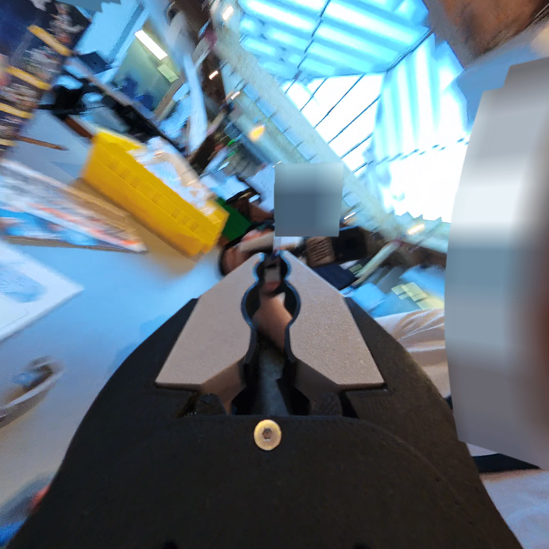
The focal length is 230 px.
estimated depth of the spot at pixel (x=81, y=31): 10.4 in
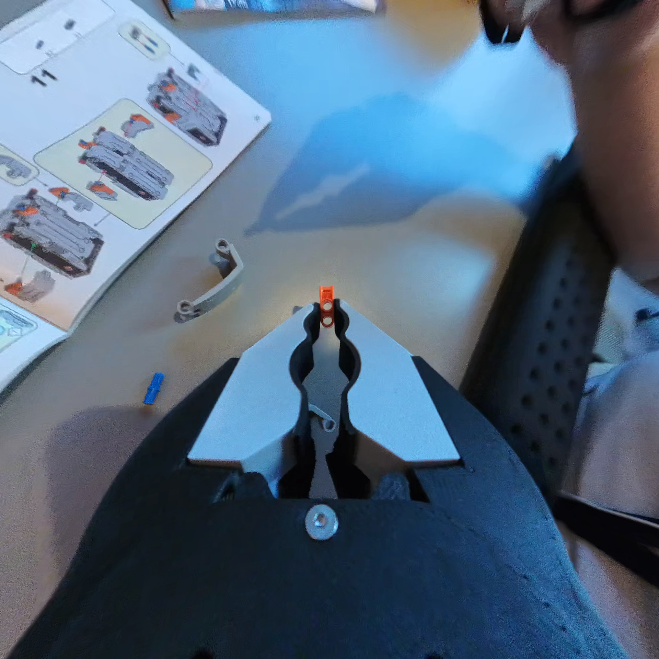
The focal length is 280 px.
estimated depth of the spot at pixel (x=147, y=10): 7.0 in
